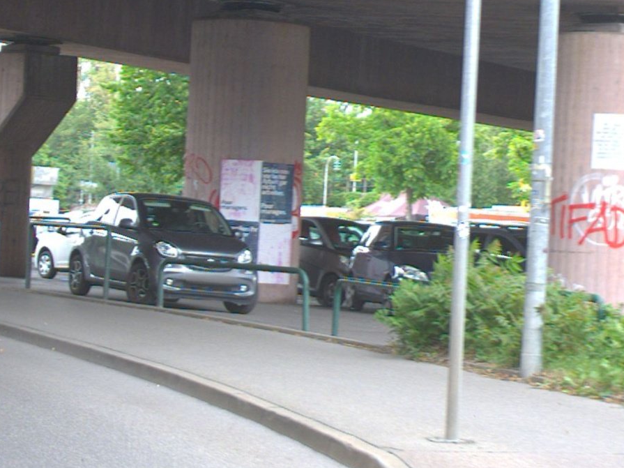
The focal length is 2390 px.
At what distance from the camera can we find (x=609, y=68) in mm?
35051

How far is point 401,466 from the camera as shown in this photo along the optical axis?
12715 millimetres

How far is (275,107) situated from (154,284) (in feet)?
26.3

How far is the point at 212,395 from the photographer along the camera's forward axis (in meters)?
17.8

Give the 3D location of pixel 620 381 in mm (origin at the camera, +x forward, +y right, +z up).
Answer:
(18014, 2318, -1101)

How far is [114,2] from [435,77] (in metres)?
10.0

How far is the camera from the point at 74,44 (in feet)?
160

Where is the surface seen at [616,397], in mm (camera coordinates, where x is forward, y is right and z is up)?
(17772, 2262, -1208)

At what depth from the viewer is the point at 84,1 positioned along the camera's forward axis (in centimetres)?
4861

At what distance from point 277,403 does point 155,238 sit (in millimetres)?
16318

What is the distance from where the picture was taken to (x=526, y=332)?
66.3 feet

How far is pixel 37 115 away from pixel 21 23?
2.03 m

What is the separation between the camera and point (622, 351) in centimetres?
1963

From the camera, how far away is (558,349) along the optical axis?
19501 mm

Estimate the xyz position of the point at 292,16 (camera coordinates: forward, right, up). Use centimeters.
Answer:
(3993, -33, 361)

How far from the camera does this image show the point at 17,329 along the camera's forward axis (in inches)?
990

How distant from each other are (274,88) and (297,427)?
962 inches
